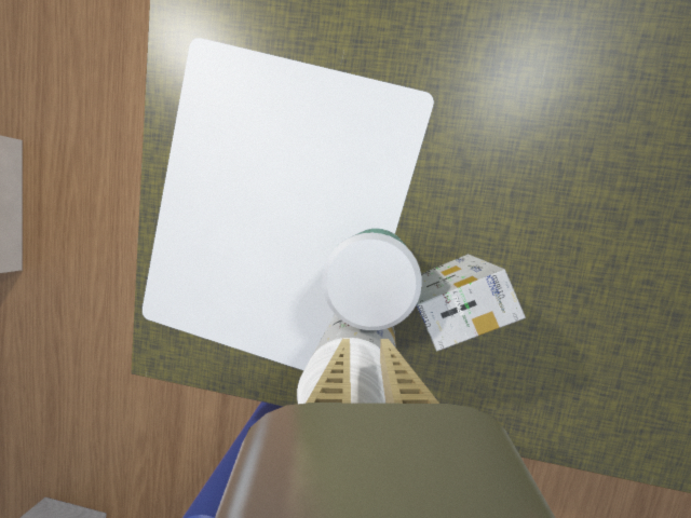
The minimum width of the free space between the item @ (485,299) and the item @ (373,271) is 0.5 centimeters.
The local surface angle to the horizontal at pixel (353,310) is 0 degrees.
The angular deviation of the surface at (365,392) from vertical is 26 degrees.
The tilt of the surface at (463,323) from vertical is 90 degrees.
